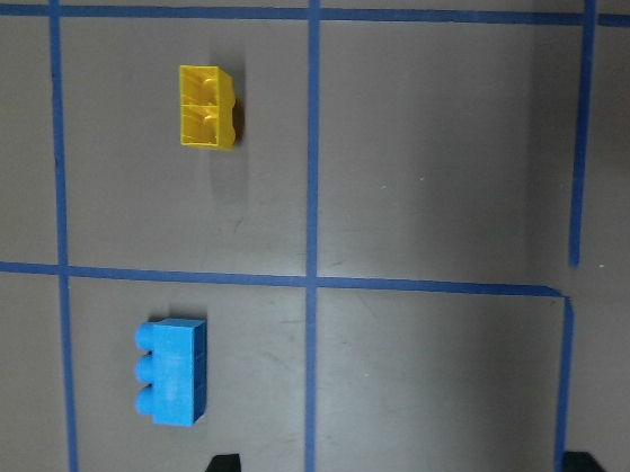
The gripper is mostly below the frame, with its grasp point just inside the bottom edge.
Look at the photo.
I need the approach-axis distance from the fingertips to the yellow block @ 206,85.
Around 12.1 inches.
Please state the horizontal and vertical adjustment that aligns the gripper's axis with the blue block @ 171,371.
Left by 7.4 inches; down by 2.6 inches.
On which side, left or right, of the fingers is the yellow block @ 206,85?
Left.
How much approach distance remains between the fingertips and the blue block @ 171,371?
Around 12.1 inches.
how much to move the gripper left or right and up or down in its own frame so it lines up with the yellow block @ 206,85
Left by 5.8 inches; up by 7.2 inches.
